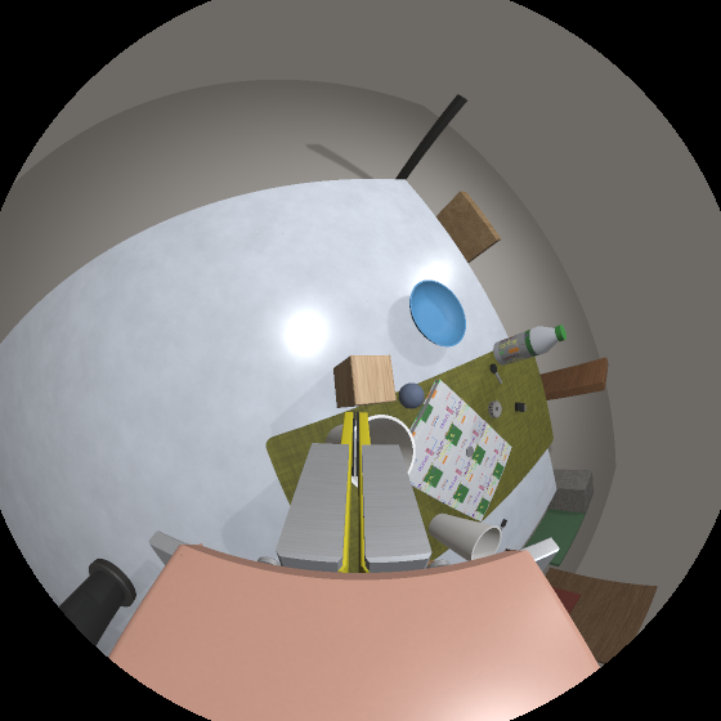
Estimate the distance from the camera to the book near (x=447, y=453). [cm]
Roughly 36.1 cm
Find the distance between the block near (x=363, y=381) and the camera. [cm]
Roughly 27.0 cm
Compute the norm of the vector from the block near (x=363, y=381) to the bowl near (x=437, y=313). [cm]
Roughly 24.2 cm
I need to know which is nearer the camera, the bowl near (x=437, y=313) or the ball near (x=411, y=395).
The ball
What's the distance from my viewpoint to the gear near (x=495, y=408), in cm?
Roughly 43.0 cm
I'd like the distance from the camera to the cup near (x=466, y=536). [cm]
Roughly 25.5 cm
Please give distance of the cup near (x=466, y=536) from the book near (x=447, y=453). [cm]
Roughly 14.1 cm
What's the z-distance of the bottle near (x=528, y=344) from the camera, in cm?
Roughly 39.5 cm
